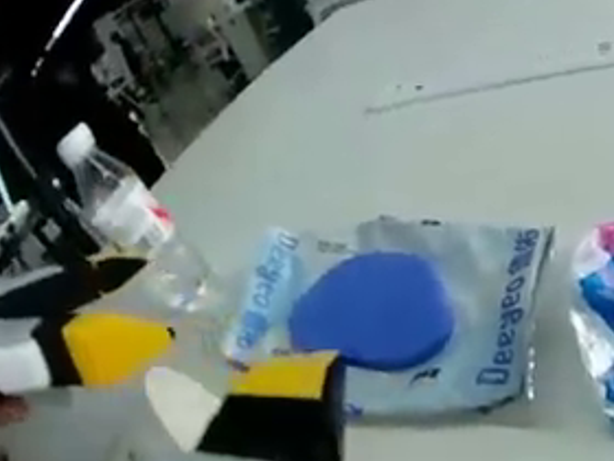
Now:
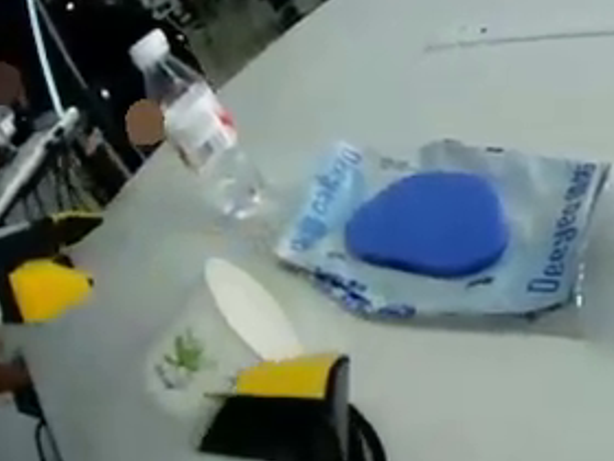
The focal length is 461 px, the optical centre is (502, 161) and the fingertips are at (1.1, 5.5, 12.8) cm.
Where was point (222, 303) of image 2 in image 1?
[166, 416]
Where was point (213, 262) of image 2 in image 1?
[155, 371]
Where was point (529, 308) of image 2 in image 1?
[481, 402]
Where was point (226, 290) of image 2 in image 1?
[173, 399]
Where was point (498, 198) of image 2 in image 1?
[440, 278]
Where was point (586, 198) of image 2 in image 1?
[530, 271]
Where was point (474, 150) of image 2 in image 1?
[411, 225]
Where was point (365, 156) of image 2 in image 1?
[302, 241]
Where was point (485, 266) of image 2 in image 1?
[430, 356]
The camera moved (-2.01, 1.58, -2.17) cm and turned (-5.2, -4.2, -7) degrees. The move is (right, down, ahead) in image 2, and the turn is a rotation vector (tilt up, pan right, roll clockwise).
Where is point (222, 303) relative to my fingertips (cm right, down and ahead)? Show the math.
Match in image 1: (166, 416)
Lens distortion: too large to triangulate
Estimated depth ~ 19.0 cm
Right of the camera ~ -13.9 cm
Down from the camera ~ 7.0 cm
Offset = (right, down, depth) - fingertips = (-13.9, 7.0, 19.0) - (1.1, 5.5, 12.8) = (-15.0, 1.5, 6.2) cm
If I closed now, would that point be between the fingertips? no
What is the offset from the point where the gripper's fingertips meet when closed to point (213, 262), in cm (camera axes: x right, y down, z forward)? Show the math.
Match in image 1: (155, 371)
Lens distortion: too large to triangulate
Estimated depth ~ 21.1 cm
Right of the camera ~ -15.7 cm
Down from the camera ~ 5.5 cm
Offset = (right, down, depth) - fingertips = (-15.7, 5.5, 21.1) - (1.1, 5.5, 12.8) = (-16.8, 0.0, 8.3) cm
If I closed now, would that point be between the fingertips? no
